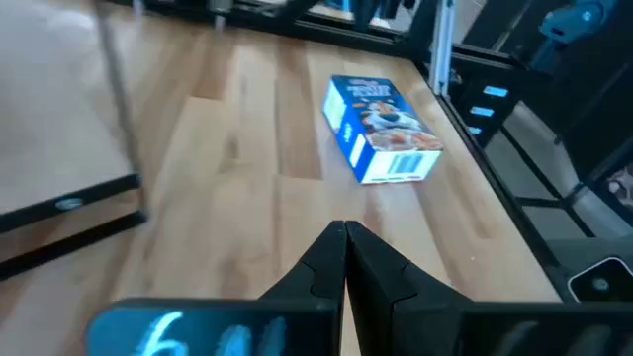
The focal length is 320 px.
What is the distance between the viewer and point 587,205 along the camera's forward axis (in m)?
1.854

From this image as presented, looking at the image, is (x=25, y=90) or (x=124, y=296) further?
(x=25, y=90)

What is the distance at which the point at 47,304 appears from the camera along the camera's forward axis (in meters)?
0.169

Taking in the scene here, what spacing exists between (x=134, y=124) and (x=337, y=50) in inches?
12.78

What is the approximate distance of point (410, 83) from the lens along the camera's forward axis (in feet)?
1.533

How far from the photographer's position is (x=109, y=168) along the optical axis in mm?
183

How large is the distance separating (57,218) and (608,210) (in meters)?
2.354

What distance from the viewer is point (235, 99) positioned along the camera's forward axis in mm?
341

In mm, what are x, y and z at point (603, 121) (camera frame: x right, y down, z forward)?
(1750, -366, 1945)

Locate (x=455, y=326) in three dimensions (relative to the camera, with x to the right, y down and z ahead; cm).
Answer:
(1.7, 1.8, 3.9)

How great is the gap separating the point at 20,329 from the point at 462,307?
0.213 m

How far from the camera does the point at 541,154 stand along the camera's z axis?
7.184ft

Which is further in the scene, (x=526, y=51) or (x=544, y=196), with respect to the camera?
(x=544, y=196)

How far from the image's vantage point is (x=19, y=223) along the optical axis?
157 millimetres

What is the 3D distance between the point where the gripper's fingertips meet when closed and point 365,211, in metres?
0.161

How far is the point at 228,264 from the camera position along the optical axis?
20.8 cm

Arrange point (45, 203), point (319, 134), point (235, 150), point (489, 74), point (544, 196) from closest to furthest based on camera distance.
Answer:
point (45, 203) < point (235, 150) < point (319, 134) < point (489, 74) < point (544, 196)

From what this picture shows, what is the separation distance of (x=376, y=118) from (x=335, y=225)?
0.711 feet

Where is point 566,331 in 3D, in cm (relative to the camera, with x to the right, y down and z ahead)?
(2.8, 1.7, 3.6)

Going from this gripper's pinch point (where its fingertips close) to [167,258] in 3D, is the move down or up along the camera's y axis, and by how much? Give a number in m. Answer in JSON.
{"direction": "down", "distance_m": 0.030}

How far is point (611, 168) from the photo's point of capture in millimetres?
1815

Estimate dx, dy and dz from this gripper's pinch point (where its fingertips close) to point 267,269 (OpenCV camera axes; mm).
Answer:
(-44, 39, 102)

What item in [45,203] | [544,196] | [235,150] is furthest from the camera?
[544,196]

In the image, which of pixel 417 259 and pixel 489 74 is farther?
pixel 489 74

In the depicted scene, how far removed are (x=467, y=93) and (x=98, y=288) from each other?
0.593 m

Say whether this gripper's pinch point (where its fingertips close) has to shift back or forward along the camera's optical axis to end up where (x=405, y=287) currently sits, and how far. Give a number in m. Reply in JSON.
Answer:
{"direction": "back", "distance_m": 0.047}

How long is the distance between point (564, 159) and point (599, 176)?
308 mm
